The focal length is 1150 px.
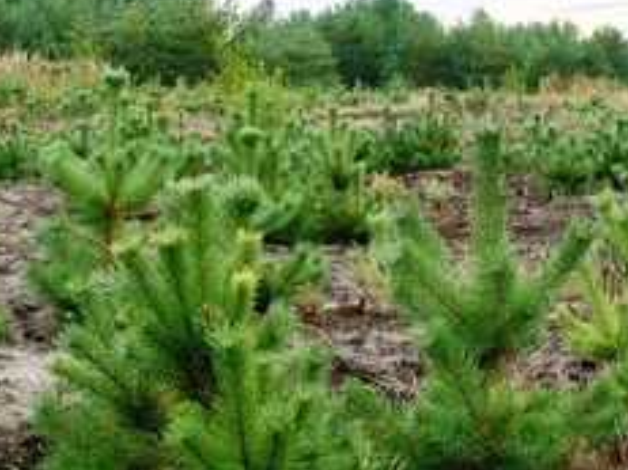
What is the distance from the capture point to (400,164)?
12639 mm

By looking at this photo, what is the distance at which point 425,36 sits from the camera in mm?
40742

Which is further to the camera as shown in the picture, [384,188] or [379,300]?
[384,188]

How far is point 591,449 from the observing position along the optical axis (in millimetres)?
4167

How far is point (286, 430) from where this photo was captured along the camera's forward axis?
268 centimetres

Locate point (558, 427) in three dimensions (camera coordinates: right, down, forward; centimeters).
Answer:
(76, 60, 359)

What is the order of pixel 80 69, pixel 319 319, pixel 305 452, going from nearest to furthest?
1. pixel 305 452
2. pixel 319 319
3. pixel 80 69

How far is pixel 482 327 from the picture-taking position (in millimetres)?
3628

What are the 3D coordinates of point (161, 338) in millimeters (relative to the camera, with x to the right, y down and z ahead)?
(-400, 270, 2993)

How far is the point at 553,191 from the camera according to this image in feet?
37.3

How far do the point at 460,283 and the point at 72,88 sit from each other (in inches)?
632

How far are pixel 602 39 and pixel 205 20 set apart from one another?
722 inches

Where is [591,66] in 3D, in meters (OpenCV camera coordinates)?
(9.58, -5.84, 40.05)

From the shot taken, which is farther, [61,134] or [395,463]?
[61,134]

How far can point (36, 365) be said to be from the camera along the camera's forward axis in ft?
16.5

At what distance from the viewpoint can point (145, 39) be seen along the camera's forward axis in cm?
3242

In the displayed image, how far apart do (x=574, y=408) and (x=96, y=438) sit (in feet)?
5.19

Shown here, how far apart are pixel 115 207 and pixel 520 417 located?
247 cm

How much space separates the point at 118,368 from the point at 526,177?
10.0 m

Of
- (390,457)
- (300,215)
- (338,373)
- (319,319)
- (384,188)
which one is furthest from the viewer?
(384,188)

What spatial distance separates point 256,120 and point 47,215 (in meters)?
1.85

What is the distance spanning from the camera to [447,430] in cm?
360

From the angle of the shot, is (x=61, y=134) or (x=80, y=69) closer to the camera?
(x=61, y=134)
